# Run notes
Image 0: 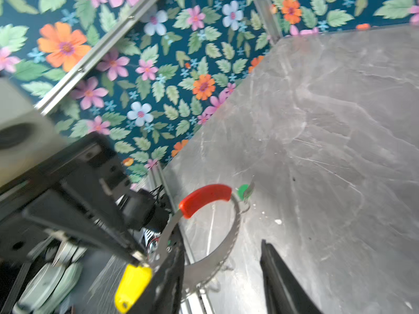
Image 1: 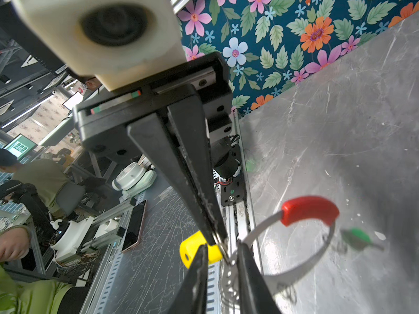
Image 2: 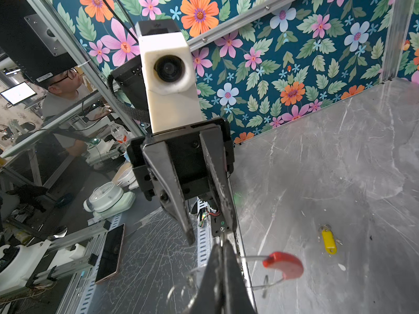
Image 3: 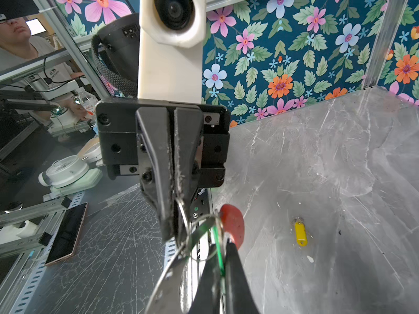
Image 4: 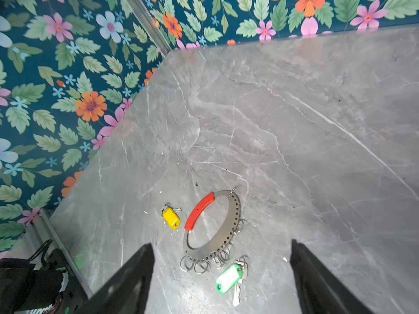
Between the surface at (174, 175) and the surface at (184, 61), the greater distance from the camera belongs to the surface at (184, 61).
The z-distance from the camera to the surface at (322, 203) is 261 millimeters.
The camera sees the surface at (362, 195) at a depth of 242 millimeters.
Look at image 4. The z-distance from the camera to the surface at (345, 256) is 224 millimeters.
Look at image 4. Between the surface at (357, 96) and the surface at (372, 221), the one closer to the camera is the surface at (372, 221).
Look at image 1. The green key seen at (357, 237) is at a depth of 258 millimeters.
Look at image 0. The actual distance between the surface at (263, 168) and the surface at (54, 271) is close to 759 millimeters.
